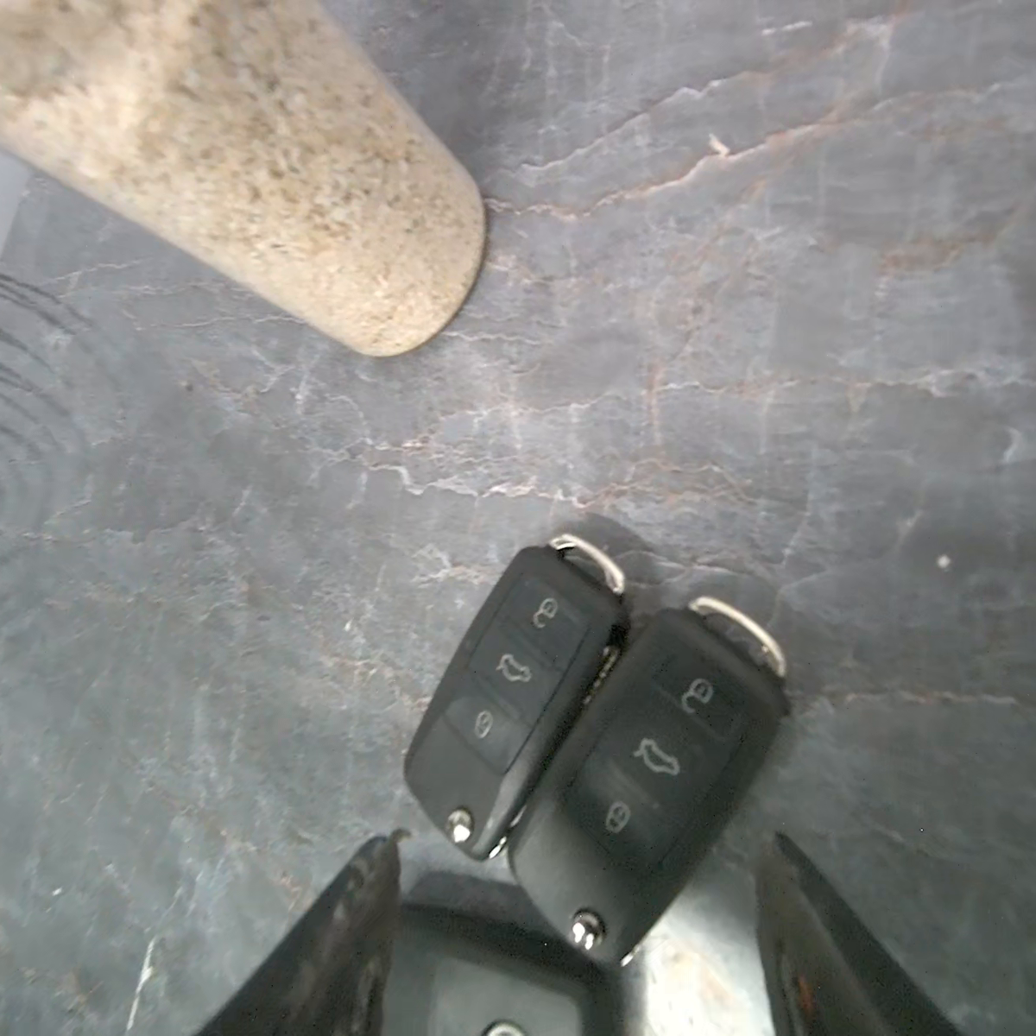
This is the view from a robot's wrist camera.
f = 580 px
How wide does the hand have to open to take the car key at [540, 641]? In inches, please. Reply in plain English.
The span of the car key at [540, 641] from edge to edge is 1.2 inches.
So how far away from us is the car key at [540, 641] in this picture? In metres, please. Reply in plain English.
Seen from the camera, the car key at [540, 641] lies at a depth of 0.127 metres.
